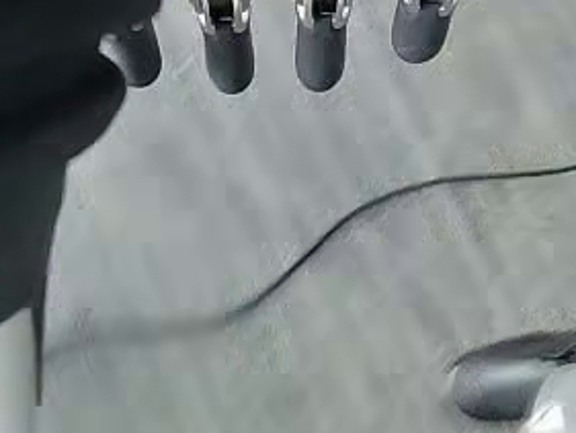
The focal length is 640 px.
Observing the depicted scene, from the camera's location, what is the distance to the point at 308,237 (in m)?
0.683

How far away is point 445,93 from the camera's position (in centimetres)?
64.8

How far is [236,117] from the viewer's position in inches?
27.55

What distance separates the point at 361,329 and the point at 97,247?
31.3 centimetres

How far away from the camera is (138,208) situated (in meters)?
0.729

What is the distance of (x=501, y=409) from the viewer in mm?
639

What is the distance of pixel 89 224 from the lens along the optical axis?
74.4 centimetres

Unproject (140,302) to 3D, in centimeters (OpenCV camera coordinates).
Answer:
(-16.6, 9.7, 72.9)

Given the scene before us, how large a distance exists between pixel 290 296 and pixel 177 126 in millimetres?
226

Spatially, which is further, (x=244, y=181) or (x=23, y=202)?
(x=244, y=181)

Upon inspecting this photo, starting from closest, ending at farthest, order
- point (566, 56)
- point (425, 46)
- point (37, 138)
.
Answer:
point (37, 138) < point (425, 46) < point (566, 56)

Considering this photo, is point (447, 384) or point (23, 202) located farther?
point (447, 384)

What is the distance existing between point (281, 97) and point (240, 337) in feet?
0.857

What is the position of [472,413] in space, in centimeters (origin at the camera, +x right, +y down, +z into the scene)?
(17.7, 18.8, 64.7)

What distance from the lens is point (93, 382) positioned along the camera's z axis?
745mm

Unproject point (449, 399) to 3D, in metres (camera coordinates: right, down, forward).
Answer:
(0.157, 0.177, 0.655)

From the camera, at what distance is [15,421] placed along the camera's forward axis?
0.260 ft

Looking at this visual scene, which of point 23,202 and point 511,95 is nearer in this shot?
point 23,202

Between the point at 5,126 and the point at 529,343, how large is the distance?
2.105ft

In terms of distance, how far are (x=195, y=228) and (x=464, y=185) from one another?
0.287 metres

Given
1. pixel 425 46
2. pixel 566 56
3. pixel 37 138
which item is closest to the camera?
pixel 37 138

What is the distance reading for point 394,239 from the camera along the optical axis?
26.06 inches

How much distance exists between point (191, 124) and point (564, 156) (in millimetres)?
382
